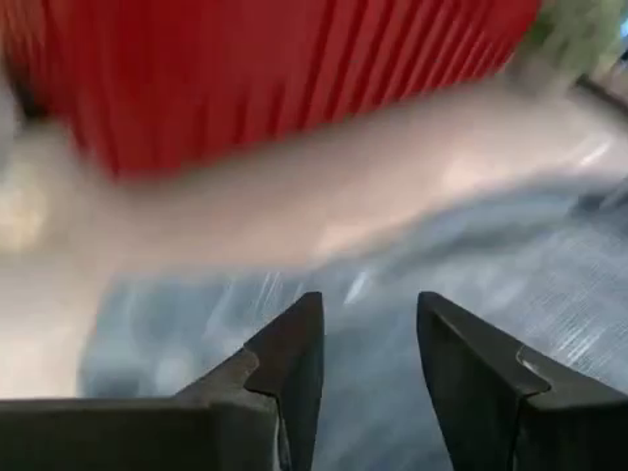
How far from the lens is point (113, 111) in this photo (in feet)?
0.835

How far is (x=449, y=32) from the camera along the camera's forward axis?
418 mm

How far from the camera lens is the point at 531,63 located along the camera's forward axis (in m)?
0.554

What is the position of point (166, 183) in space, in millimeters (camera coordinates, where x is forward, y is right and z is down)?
(337, -115, -40)

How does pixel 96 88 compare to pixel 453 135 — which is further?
pixel 453 135

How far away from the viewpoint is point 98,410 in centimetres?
3.6

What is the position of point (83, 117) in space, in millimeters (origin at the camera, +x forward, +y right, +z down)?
(268, -143, -74)

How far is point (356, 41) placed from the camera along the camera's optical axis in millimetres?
336

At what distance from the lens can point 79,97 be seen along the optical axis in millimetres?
254

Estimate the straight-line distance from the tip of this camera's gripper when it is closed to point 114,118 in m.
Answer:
0.220

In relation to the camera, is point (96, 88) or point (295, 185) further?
point (295, 185)

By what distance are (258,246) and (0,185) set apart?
15.7 centimetres

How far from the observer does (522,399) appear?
0.185 feet

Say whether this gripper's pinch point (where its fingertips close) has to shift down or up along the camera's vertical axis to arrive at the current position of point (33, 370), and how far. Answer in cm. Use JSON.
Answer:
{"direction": "down", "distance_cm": 5.3}

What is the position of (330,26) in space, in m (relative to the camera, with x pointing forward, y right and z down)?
(0.310, 0.012, -0.153)

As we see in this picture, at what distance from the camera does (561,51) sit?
0.519 meters

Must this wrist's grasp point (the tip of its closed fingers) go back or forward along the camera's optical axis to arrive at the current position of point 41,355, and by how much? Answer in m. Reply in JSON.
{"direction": "forward", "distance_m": 0.128}

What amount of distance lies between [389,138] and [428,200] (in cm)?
9.0

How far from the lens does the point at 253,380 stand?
2.47 inches

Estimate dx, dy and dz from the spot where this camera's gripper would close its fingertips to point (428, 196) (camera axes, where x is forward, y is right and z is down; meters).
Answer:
(0.285, 0.093, -0.056)

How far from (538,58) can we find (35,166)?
1.894 feet

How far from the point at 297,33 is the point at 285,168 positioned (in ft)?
0.373

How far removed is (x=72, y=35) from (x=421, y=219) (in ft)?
0.921

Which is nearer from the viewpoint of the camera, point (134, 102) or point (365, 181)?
point (134, 102)

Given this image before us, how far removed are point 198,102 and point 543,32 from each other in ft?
1.498
